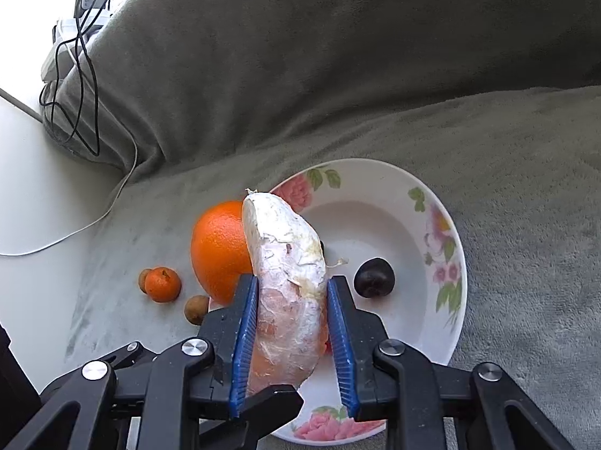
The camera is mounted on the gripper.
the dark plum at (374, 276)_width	24 millimeters
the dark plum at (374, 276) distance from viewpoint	179 millimeters
